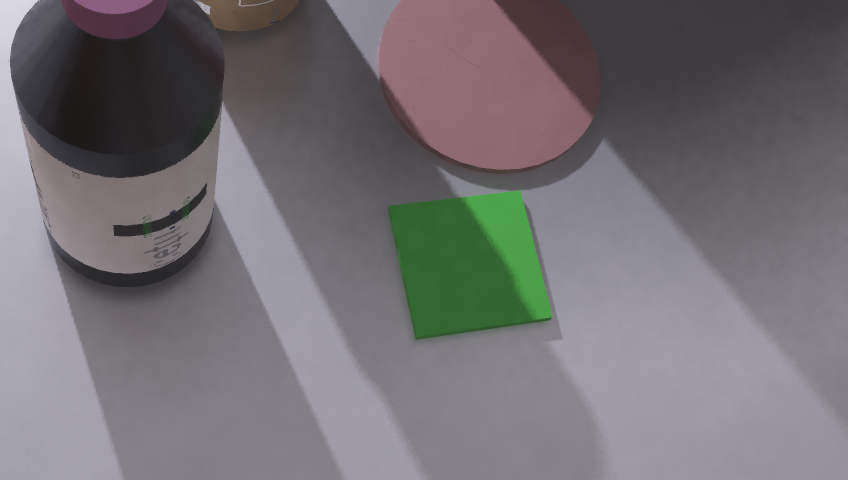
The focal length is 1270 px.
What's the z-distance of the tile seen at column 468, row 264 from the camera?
I'd estimate 0.514 m.

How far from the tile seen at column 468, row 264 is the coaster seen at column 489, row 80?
Estimated: 0.087 m.

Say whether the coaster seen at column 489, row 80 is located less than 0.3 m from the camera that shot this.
no

